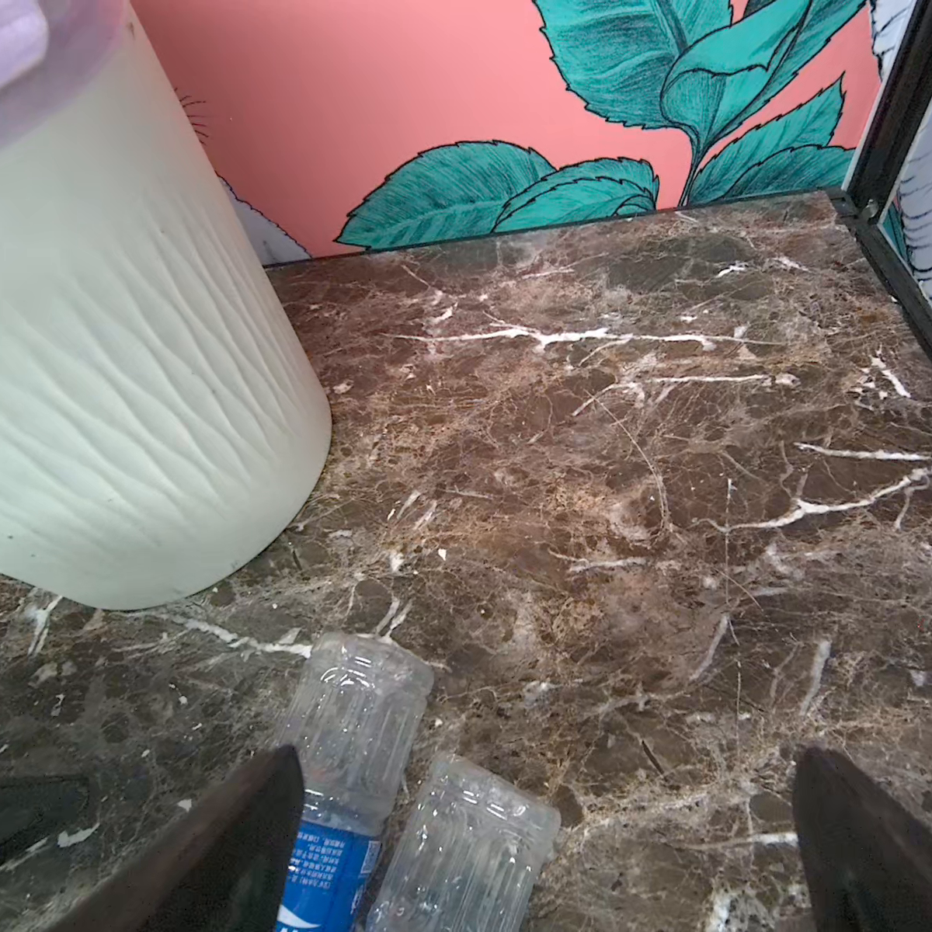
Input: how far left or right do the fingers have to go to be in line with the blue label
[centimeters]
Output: Left 8.3 centimeters
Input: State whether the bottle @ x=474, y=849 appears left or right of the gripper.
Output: Left
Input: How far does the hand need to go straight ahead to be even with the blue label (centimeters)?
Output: About 6.4 centimeters
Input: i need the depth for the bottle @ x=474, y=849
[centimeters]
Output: About 20.3 centimeters
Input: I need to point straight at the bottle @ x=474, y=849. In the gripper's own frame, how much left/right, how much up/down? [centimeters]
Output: Left 2.5 centimeters, down 12.3 centimeters
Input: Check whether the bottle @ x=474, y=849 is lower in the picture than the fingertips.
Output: Yes
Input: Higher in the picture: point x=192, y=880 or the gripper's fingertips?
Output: The gripper's fingertips
